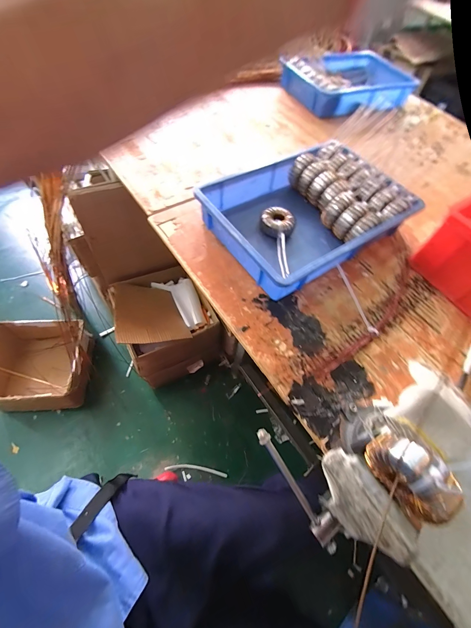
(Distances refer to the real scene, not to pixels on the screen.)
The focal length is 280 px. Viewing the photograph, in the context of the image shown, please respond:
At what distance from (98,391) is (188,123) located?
1.02 m

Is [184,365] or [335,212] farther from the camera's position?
[184,365]

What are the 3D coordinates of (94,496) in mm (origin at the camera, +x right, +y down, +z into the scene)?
(-227, 294, 447)

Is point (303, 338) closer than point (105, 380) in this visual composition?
Yes

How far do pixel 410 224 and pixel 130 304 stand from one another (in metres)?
0.88

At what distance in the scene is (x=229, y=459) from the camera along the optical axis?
1048 mm

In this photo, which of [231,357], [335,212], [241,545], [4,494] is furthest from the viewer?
[231,357]

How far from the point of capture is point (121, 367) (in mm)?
1206

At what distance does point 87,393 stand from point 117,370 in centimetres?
13.9

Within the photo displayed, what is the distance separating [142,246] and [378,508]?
0.99 m

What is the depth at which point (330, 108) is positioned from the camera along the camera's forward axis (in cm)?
90.0

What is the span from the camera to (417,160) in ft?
2.69

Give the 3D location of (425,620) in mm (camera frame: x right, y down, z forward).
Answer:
(483, 776, 705)

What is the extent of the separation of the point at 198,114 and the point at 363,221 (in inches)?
23.61

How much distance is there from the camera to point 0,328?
107.5 centimetres

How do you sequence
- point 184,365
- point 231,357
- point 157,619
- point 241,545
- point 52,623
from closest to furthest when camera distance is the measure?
1. point 52,623
2. point 157,619
3. point 241,545
4. point 184,365
5. point 231,357

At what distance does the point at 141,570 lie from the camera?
385 millimetres

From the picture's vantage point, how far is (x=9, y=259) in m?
1.48

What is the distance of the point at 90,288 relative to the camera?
1.42 meters

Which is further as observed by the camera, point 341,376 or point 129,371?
point 129,371

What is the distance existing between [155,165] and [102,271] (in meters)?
0.47

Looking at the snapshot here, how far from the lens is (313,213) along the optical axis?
2.191ft

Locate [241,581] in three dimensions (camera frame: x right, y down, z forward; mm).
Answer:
(11, 518, 538)
